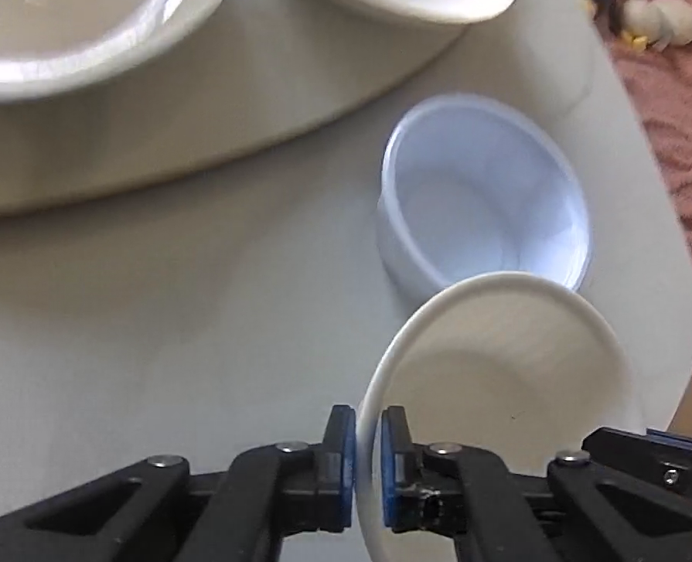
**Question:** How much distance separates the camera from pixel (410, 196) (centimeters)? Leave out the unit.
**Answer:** 30.1

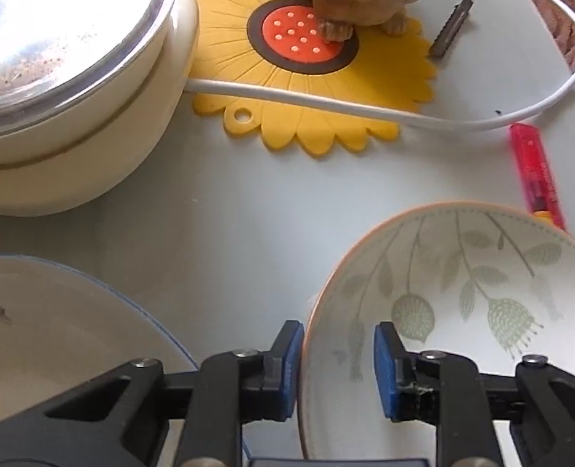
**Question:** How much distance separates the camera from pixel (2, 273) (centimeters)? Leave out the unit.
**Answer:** 16.3

